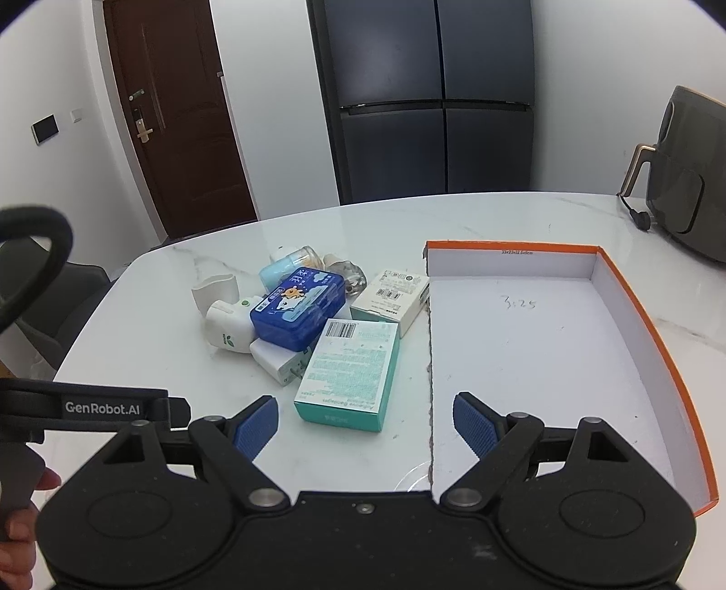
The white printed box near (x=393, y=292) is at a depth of 35 cm.
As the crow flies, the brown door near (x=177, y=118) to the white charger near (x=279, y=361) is 225 cm.
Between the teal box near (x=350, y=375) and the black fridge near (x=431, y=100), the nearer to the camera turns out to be the teal box.
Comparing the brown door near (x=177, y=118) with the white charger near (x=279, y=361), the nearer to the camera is the white charger.
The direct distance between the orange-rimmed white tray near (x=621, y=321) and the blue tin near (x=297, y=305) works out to 34 cm.
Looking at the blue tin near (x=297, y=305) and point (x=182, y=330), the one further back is point (x=182, y=330).
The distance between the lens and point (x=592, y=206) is 53 cm.
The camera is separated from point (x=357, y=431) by 27 cm.
